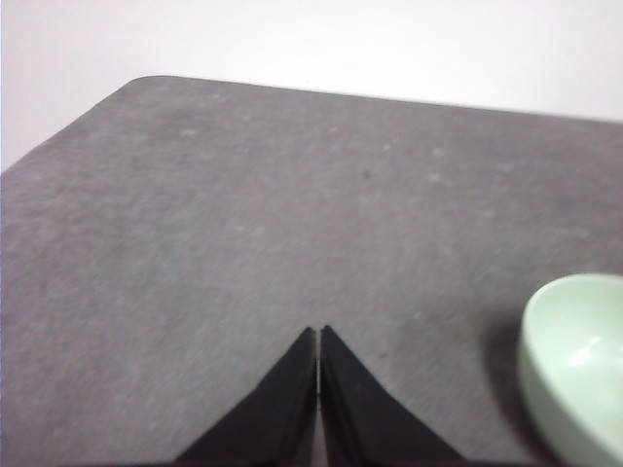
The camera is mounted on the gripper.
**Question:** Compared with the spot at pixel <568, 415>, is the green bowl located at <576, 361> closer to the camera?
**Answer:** no

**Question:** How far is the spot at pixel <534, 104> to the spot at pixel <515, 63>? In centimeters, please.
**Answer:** 8

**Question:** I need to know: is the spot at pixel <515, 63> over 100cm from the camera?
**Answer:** no

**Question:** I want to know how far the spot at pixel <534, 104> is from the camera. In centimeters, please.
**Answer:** 71

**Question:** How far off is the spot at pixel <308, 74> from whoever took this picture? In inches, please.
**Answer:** 27

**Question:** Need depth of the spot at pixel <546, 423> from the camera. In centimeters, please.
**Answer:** 21

